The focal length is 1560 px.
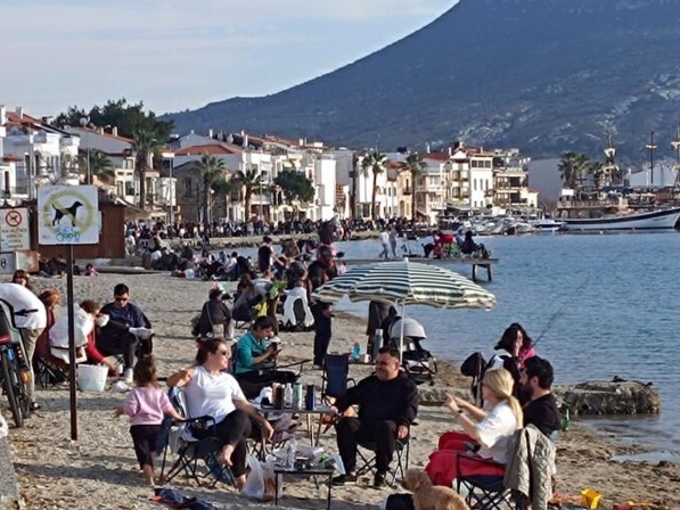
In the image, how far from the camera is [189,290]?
153ft

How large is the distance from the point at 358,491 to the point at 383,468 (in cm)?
27

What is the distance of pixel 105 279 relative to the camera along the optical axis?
50011 mm

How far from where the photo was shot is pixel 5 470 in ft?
30.4

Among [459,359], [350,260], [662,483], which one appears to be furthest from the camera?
[350,260]

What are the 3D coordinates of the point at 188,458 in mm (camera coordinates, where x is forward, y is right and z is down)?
(11694, -1139, 1530)

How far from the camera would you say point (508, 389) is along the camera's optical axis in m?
10.8

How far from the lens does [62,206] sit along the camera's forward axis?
11367mm

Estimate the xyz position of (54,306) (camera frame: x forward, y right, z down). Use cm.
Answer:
(1685, -311, 56)

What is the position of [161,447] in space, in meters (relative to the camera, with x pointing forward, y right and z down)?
(11.53, -1.33, 1.43)

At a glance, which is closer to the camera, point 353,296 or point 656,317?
point 353,296

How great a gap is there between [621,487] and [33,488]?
666cm

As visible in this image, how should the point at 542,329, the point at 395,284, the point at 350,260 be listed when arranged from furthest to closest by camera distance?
the point at 350,260 > the point at 542,329 > the point at 395,284

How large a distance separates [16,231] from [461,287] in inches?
562

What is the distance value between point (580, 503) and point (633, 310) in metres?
37.8

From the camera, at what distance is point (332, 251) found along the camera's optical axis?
127ft

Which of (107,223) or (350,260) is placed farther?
(350,260)

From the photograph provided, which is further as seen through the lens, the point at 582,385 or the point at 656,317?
the point at 656,317

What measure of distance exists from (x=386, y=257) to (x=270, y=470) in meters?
60.8

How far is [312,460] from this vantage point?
1166cm

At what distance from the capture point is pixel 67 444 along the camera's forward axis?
12.7 metres

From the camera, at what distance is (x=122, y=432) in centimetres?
1414

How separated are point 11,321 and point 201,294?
101ft
